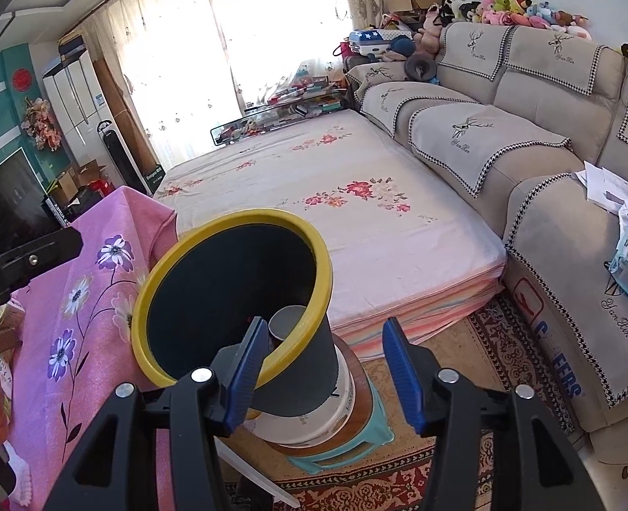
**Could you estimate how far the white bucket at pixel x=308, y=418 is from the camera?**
362 millimeters.

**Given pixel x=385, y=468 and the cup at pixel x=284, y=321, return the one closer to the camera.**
The cup at pixel x=284, y=321.

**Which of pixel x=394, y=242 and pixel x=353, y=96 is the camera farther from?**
Pixel x=353, y=96.

